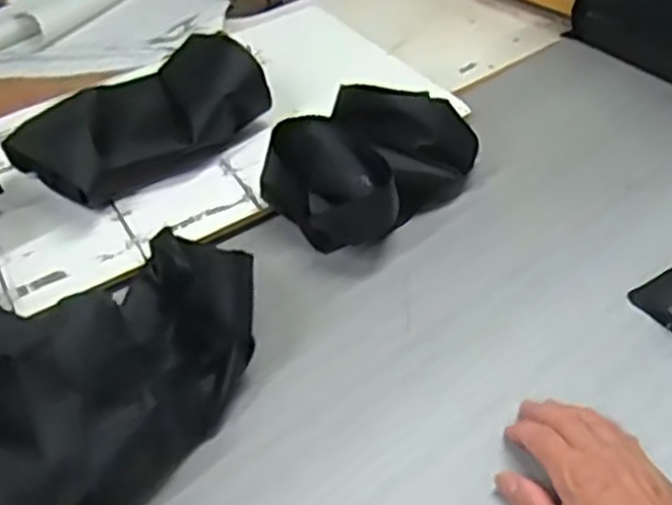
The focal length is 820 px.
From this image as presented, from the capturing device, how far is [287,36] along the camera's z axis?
0.958 meters

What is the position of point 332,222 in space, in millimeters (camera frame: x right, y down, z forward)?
(-2, -25, 676)

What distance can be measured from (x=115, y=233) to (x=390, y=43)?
0.459 meters

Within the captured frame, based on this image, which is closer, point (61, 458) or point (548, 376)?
point (61, 458)

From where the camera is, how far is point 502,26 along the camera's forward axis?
3.240ft

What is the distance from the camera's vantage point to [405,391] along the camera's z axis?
60.3 cm

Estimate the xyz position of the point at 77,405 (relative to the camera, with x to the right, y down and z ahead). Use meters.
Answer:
(-0.168, 0.100, 0.537)

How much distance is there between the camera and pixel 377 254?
2.329ft

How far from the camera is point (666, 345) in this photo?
58.8 centimetres

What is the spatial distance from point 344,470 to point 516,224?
26.9cm

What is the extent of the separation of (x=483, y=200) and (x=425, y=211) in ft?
0.174

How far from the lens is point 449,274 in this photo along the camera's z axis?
26.77 inches

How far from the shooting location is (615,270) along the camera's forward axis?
2.113 ft

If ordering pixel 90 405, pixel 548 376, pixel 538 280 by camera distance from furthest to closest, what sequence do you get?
pixel 538 280 > pixel 548 376 > pixel 90 405

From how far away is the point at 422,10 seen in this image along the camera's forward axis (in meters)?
1.078

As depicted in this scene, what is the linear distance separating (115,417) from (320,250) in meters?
0.261

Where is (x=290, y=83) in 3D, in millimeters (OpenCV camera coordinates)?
(-49, -180, 877)

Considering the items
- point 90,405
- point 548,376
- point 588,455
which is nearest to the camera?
point 588,455

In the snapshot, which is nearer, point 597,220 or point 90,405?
point 90,405

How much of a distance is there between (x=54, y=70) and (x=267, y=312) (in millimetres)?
516

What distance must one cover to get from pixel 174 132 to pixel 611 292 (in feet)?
1.351

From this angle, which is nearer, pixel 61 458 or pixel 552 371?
pixel 61 458

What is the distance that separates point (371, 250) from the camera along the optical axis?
0.714m
